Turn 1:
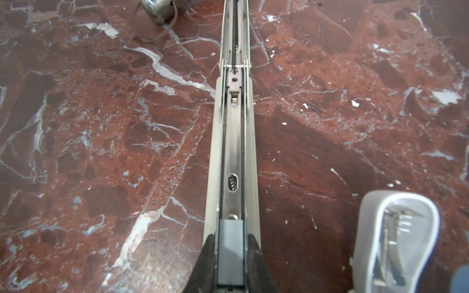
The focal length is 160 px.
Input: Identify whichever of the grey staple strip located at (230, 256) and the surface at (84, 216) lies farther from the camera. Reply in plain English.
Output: The farther one is the surface at (84, 216).
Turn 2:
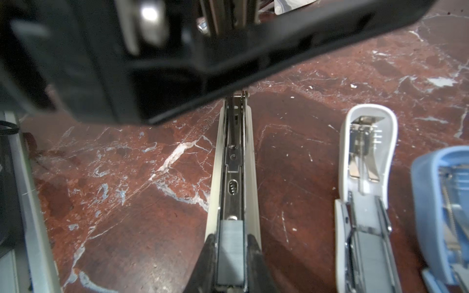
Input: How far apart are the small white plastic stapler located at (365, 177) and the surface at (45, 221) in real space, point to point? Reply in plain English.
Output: Close to 24.8 cm.
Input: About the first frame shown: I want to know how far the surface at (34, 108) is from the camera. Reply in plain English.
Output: The camera is 15.3 cm from the surface at (34, 108).
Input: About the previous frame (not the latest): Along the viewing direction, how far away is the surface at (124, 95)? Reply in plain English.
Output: Approximately 15.4 cm.
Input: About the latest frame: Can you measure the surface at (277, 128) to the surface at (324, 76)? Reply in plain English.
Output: About 9.4 cm.
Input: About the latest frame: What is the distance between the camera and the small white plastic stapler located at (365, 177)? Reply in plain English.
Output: Estimated at 10.3 cm.
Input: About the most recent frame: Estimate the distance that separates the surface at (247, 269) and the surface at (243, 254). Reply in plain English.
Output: Roughly 0.7 cm.
